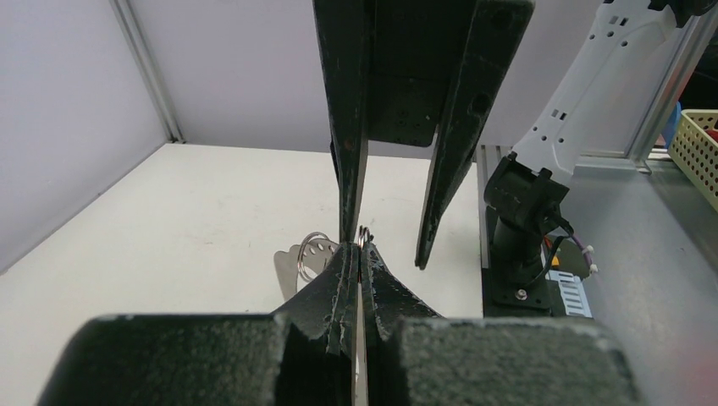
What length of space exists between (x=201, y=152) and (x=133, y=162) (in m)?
0.141

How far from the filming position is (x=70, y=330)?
46.1cm

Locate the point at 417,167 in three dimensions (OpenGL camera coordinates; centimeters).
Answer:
(10.5, 7.4, -72.2)

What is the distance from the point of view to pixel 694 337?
414mm

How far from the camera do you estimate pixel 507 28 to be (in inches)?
5.42

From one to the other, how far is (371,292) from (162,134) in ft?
3.065

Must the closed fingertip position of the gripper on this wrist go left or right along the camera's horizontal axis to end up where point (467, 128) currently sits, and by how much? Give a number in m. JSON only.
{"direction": "right", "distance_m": 0.046}

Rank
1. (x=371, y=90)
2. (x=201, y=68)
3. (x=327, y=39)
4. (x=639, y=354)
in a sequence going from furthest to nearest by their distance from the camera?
(x=201, y=68) > (x=639, y=354) > (x=371, y=90) > (x=327, y=39)

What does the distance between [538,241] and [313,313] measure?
46.9 centimetres

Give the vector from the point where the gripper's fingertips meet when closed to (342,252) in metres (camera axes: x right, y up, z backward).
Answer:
(-0.006, 0.002, 0.020)

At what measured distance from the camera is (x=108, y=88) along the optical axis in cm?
71.5

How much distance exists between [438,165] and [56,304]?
584 mm

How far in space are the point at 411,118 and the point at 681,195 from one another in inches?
26.34

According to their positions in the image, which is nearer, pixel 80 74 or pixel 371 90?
pixel 371 90

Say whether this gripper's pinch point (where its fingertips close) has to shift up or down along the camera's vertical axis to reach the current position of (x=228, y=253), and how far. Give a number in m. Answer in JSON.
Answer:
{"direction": "down", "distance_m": 0.054}

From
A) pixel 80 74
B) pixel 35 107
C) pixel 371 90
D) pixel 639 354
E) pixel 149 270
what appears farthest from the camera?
pixel 80 74

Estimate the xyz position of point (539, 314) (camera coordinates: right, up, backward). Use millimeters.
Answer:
(214, -133, -446)

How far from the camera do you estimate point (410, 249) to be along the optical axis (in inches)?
21.55

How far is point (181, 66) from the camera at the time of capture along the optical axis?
0.785m

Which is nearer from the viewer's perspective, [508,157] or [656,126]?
[508,157]

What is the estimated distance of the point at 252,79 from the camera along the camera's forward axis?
2.525ft

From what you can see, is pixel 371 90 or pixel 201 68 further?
pixel 201 68

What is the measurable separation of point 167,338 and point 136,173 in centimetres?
87.1

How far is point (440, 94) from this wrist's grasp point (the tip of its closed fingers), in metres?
0.081

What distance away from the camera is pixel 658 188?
0.632m

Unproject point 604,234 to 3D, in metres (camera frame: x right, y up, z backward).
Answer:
(0.365, -0.044, -0.551)

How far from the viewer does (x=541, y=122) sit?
0.427m
